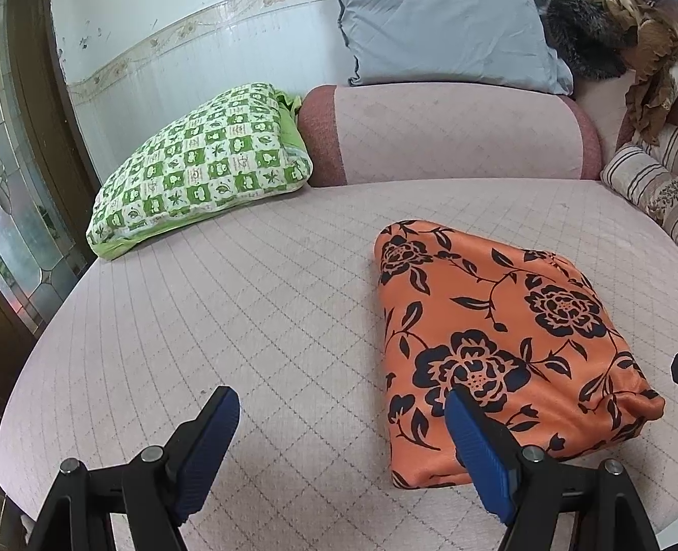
<question>Give the depth of pixel <387, 536> relative to the camera. No need to be exact. Don't use digits.</question>
<answer>Fifteen centimetres.</answer>
<question>In this image, which is closer: pixel <557, 150> or the pink quilted bed located at <250, 324>?</question>
<answer>The pink quilted bed located at <250, 324>.</answer>
<question>Who's closer to the camera, pixel <122, 240> or pixel <389, 267>?</question>
<answer>Pixel <389, 267>.</answer>
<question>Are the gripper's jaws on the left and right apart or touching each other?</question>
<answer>Apart</answer>
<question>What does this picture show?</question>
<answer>Two black gripper arms with blue pads reach over a pale, diamond-quilted bed or sofa with several cushions and an orange floral cloth item on it.</answer>
<question>Tell me: pixel <469, 343> or pixel <580, 146>, which is nearer the camera?</question>
<answer>Pixel <469, 343>.</answer>
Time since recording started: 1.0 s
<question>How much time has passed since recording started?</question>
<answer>1.0 s has passed since recording started.</answer>
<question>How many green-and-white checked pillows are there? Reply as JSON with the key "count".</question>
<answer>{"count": 1}</answer>
